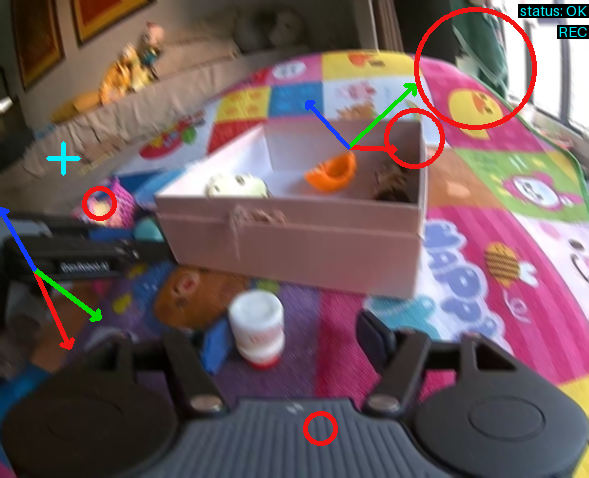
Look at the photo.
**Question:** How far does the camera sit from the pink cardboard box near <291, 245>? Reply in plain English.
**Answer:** It's 19cm away.

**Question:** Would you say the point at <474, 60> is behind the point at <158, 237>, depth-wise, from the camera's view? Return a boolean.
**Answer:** True

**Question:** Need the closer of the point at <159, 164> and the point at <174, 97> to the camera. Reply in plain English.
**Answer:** Going with the point at <159, 164>.

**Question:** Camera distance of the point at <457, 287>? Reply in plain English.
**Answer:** It's 18cm away.

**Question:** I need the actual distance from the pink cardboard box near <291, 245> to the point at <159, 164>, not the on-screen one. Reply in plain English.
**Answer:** About 40cm apart.

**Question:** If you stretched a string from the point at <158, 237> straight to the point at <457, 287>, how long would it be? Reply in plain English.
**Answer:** Close to 23cm.

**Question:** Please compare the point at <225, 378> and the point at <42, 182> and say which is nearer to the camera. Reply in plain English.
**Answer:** Looks like the point at <225, 378>.

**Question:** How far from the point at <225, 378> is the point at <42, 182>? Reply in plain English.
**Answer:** I get 195cm.

